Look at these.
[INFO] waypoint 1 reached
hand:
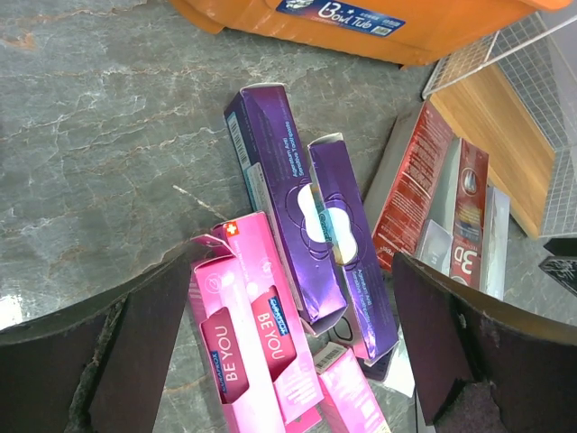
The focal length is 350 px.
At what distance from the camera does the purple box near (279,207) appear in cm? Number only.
26.7
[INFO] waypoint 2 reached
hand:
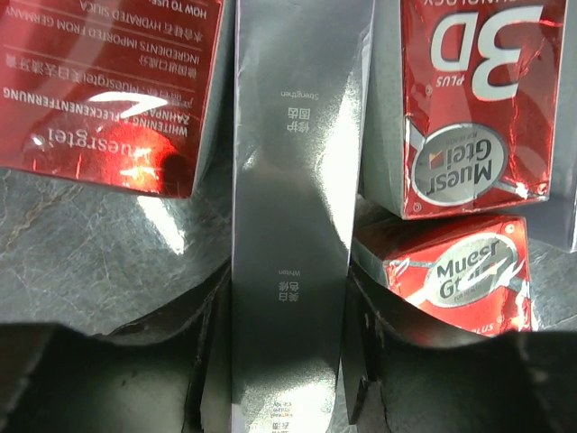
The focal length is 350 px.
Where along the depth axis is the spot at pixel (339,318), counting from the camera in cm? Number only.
11.5
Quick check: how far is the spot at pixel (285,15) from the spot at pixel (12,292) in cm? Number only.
14.7
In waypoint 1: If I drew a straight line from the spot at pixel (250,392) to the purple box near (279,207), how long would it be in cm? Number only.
13.4
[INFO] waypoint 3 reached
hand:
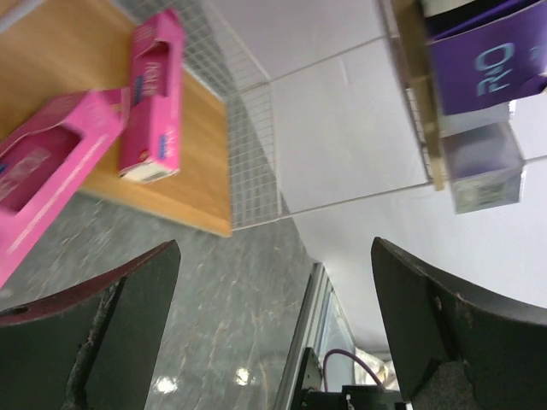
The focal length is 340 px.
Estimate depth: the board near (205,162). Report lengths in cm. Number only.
39.4
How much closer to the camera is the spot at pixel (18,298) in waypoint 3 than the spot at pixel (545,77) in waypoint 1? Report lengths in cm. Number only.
44.7
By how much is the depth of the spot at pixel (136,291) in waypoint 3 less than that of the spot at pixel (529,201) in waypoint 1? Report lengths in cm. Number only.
43.6
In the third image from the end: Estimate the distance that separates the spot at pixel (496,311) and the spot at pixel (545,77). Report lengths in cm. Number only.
75.9
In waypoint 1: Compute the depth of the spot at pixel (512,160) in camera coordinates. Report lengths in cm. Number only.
53.0
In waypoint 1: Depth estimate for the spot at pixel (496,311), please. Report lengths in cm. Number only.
8.4
